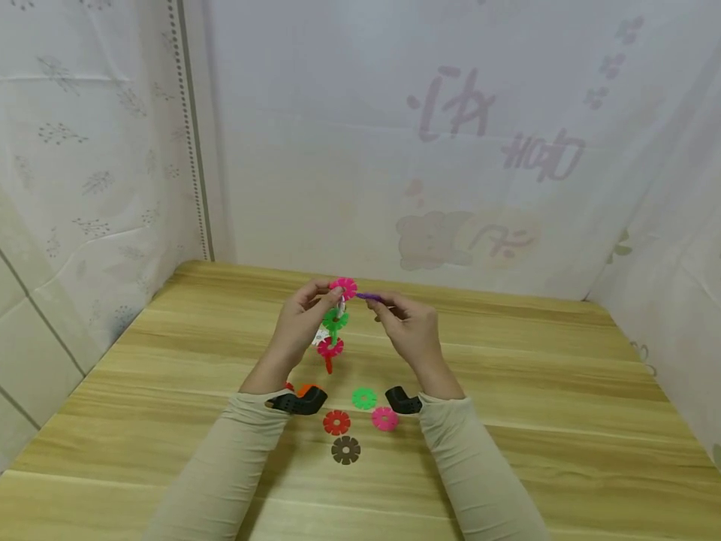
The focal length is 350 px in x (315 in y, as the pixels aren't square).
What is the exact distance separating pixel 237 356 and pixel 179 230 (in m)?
0.332

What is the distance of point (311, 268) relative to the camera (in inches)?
31.84

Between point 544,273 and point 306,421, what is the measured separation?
62.1cm

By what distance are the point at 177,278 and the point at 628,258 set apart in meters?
0.964

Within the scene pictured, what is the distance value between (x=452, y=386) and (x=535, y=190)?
0.453 metres

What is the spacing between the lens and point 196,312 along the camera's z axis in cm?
69.5

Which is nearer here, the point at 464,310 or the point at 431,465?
the point at 431,465

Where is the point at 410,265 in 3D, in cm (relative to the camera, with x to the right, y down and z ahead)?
(11.5, -1.4, 80.2)

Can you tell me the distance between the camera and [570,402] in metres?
0.619

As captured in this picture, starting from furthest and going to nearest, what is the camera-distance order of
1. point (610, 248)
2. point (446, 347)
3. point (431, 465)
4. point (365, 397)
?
point (610, 248), point (446, 347), point (365, 397), point (431, 465)

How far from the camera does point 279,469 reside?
0.481m

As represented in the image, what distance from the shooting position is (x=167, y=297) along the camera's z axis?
72.7 centimetres

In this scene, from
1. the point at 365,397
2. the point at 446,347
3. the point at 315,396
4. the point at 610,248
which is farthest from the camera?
the point at 610,248

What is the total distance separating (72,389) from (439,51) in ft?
2.598

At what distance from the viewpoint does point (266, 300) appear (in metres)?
0.736

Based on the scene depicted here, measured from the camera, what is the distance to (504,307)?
2.582 ft

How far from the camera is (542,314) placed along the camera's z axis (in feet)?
2.593

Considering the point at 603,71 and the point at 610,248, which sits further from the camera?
the point at 610,248

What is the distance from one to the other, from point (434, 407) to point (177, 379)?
0.408 metres

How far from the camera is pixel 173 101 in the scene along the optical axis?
0.580m

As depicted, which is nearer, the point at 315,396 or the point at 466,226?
the point at 315,396

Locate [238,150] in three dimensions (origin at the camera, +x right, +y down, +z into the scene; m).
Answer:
(-0.216, -0.238, 0.626)

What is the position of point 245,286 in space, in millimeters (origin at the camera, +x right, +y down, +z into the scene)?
(-250, 39, 765)
